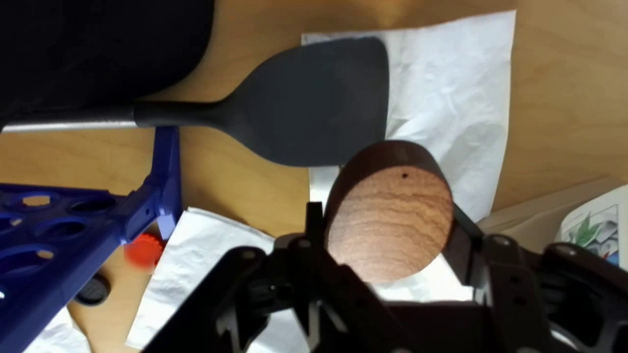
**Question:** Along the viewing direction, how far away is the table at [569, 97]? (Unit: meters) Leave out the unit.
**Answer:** 0.29

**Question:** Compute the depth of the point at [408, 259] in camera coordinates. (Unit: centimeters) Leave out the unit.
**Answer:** 15

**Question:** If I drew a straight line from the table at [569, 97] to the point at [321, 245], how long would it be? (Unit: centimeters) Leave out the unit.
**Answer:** 27

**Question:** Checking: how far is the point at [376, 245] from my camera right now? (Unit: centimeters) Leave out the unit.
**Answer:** 15

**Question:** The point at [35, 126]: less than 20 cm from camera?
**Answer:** no

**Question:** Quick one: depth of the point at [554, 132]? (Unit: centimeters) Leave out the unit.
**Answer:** 30

